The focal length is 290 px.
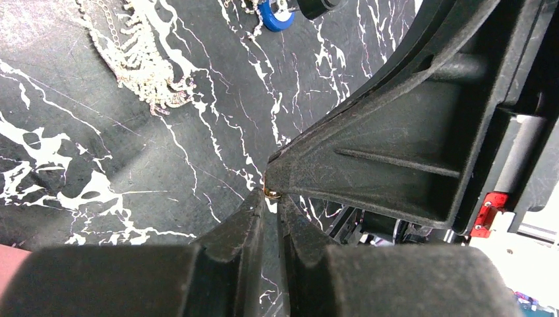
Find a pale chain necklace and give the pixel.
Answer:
[142, 63]

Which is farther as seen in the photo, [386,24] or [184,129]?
[386,24]

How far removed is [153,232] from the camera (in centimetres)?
20.8

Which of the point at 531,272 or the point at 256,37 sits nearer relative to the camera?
the point at 256,37

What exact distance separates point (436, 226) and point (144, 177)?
0.17 metres

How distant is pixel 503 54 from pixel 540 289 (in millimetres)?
335

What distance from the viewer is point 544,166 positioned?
3.77 inches

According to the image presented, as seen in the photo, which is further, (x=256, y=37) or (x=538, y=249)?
(x=538, y=249)

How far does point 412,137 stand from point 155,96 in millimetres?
156

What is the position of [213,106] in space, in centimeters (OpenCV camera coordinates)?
(-4.8, -4.3, 22.2)

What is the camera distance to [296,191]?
13.0 cm

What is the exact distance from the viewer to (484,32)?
98 millimetres

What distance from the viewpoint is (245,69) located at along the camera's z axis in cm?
23.7

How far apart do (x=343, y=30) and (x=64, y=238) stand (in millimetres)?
321

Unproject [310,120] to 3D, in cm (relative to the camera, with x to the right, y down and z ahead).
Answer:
(4.0, -4.5, 31.4)

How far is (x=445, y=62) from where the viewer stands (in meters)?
0.10

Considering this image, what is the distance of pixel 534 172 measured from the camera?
0.10 meters

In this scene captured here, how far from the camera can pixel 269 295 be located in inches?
12.89
